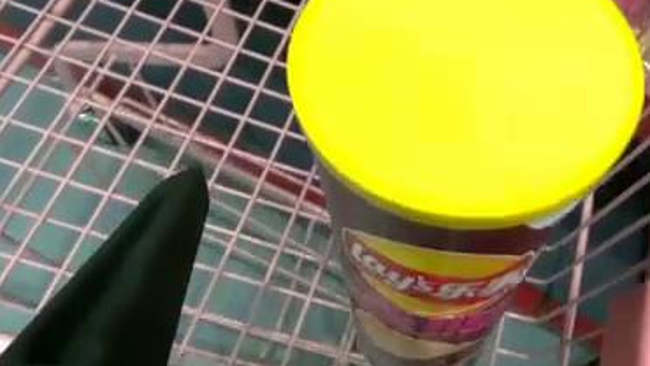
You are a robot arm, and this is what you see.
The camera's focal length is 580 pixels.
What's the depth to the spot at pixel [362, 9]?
Around 12.8 centimetres

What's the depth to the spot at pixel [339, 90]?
Around 12.0 centimetres

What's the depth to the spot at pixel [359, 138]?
Around 11.5 centimetres

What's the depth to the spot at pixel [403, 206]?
Around 10.9 centimetres

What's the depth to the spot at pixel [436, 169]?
Around 11.1 centimetres

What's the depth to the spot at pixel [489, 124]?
Around 11.4 centimetres

